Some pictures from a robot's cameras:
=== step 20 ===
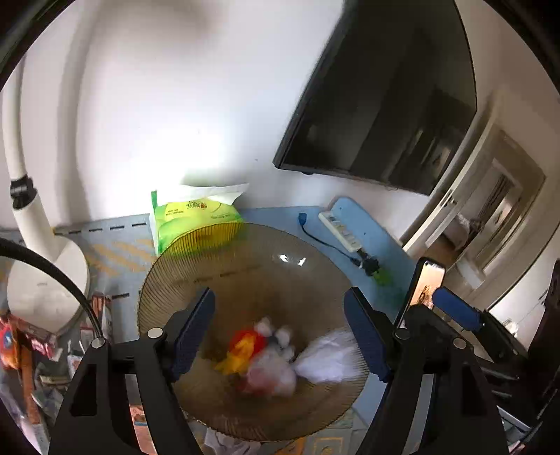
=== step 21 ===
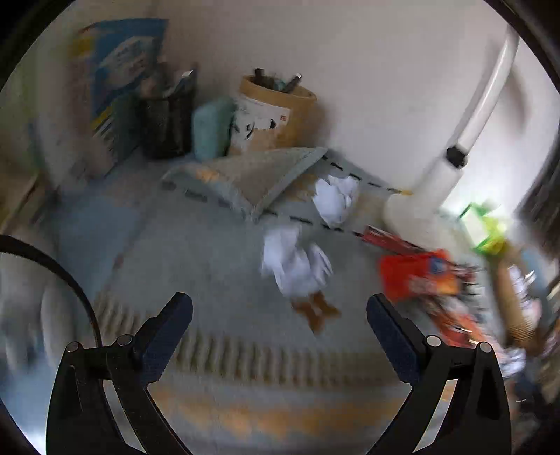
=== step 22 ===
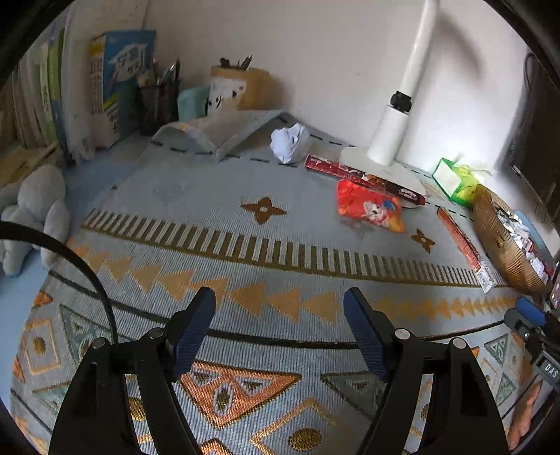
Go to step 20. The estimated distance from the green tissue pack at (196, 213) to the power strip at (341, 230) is 36.5 centimeters.
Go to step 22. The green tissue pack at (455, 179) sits 31.7 centimeters from the camera.
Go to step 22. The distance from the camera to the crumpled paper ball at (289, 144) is 26.1 centimeters.
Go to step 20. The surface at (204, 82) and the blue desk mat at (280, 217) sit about 32.5 centimeters from each other.
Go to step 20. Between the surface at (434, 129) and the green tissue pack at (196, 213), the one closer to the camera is the green tissue pack at (196, 213).
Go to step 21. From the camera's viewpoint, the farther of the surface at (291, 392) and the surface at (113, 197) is the surface at (113, 197).
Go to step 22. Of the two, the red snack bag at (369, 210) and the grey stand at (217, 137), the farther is the grey stand.
